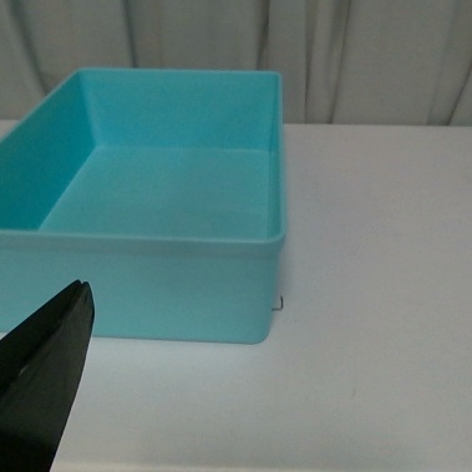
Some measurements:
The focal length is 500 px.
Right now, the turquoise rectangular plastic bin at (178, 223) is 40.7 cm from the gripper tips.
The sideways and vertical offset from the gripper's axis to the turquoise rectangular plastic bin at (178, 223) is 7.0 cm to the left and 21.9 cm down.
